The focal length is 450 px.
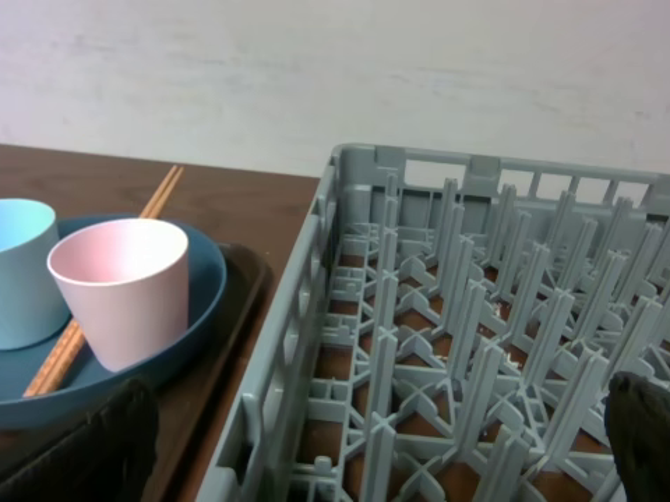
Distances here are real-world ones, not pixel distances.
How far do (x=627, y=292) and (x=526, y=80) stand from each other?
279mm

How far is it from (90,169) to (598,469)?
2.092ft

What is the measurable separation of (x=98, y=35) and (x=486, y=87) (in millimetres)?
480

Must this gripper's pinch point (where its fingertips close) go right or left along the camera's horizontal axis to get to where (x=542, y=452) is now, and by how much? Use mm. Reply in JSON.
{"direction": "right", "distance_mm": 113}

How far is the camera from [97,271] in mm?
311

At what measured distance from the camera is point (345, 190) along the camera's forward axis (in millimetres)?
457

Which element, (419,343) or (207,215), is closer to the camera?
(419,343)

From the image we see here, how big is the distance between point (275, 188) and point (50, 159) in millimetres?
311

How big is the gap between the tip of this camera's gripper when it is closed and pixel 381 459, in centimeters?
12.2

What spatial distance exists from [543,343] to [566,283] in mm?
146

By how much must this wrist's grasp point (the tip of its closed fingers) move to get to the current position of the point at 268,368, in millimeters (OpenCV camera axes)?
(-35, 16, 101)

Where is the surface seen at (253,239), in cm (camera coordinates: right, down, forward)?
(-8.3, -1.2, 47.8)

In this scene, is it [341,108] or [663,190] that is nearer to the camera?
[663,190]

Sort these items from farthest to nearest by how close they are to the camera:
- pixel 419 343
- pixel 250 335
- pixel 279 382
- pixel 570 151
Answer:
1. pixel 570 151
2. pixel 250 335
3. pixel 419 343
4. pixel 279 382

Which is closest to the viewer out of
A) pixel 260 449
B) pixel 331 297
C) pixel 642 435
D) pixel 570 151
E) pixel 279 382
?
pixel 642 435

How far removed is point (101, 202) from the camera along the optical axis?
0.53 m

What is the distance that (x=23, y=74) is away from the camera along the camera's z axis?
618mm

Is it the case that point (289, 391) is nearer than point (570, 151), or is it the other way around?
point (289, 391)

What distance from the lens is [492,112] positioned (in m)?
0.55

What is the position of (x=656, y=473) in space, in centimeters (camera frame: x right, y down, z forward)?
(5.4, 3.7, 7.1)

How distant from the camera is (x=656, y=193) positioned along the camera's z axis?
0.43m

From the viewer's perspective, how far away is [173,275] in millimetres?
278

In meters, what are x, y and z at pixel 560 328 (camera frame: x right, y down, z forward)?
(0.140, 0.048, 0.270)

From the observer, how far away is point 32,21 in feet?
1.91

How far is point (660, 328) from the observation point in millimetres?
341

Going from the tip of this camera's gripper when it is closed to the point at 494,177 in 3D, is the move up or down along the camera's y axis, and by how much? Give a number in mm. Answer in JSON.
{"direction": "up", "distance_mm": 107}

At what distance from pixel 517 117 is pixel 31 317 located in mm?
529
